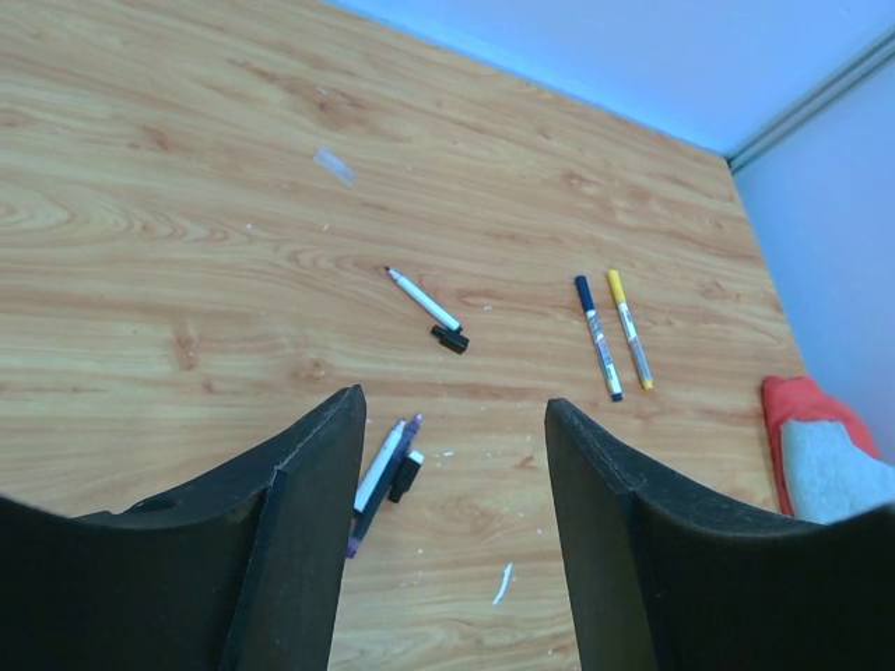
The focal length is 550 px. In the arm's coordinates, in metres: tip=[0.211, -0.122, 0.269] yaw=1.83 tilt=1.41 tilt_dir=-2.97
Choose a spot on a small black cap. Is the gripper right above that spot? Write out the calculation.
Small black cap: pixel (449, 338)
Where the gripper would land: (264, 542)
Gap right in the picture ≈ 0.119 m
Gap up in the picture ≈ 0.179 m
Picture right, in the arm's axes = (cos(yaw), sin(yaw)) = (cos(1.83), sin(1.83)) = (-0.256, 0.967)
Picture up, in the arm's axes = (-sin(yaw), cos(yaw)) = (-0.967, -0.256)
Move = gap right × picture right + gap up × picture up = 0.119 × (-0.256, 0.967) + 0.179 × (-0.967, -0.256) = (-0.204, 0.069) m
New position = tip + move = (0.211, -0.122) + (-0.204, 0.069) = (0.007, -0.053) m
Length of the move = √((-0.204)² + 0.069²) = 0.215 m
Lined up (within 0.02 m)? 0.215 ≥ 0.02, so no
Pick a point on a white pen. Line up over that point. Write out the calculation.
White pen: pixel (411, 290)
Where the gripper would land: (264, 542)
Gap right in the picture ≈ 0.082 m
Gap up in the picture ≈ 0.218 m
Picture right, in the arm's axes = (cos(yaw), sin(yaw)) = (cos(1.83), sin(1.83)) = (-0.256, 0.967)
Picture up, in the arm's axes = (-sin(yaw), cos(yaw)) = (-0.967, -0.256)
Move = gap right × picture right + gap up × picture up = 0.082 × (-0.256, 0.967) + 0.218 × (-0.967, -0.256) = (-0.232, 0.023) m
New position = tip + move = (0.211, -0.122) + (-0.232, 0.023) = (-0.021, -0.099) m
Length of the move = √((-0.232)² + 0.023²) = 0.233 m
Lined up before the move (within 0.02 m)? 0.233 ≥ 0.02, so no
